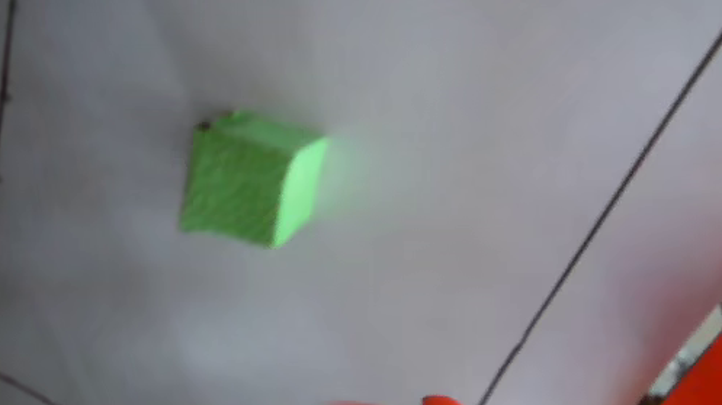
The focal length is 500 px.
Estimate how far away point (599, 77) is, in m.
0.149
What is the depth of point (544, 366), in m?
0.184
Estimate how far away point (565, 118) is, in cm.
15.4
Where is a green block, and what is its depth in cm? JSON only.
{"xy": [254, 166], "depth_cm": 14.5}
